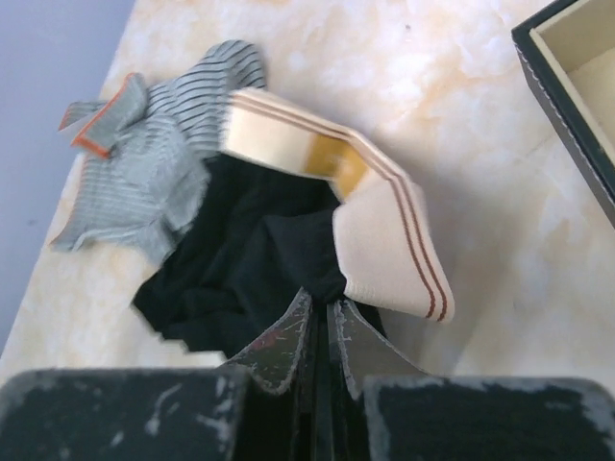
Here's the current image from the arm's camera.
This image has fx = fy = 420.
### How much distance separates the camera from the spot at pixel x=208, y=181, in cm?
27

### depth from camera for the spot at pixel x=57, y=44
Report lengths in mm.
452

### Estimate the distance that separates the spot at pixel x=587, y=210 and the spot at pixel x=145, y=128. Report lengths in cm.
34

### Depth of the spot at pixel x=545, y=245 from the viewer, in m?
0.19

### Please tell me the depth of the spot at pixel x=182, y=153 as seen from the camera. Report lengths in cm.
30

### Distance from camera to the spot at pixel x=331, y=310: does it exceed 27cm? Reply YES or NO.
NO

